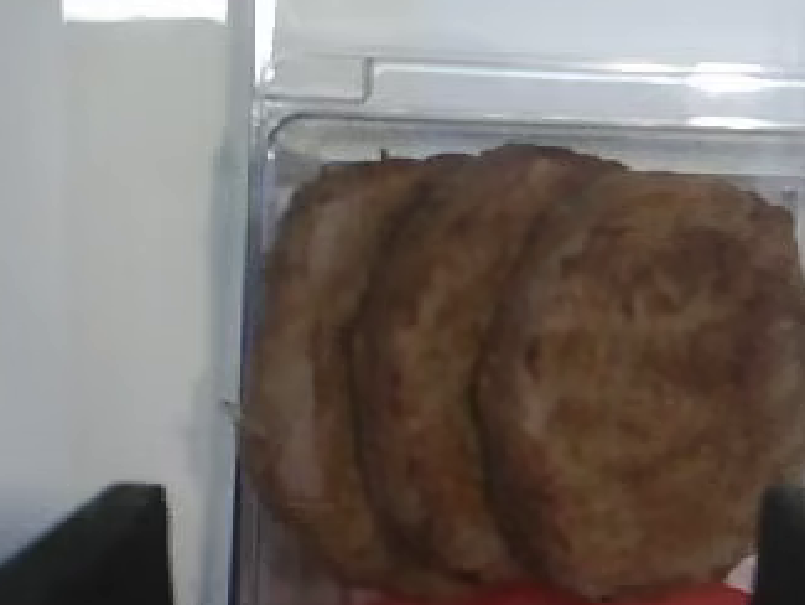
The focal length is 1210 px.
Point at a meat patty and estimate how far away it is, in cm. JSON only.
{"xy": [647, 390], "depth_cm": 23.4}
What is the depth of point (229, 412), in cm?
27.0
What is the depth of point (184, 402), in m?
0.271
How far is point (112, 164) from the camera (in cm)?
26.6
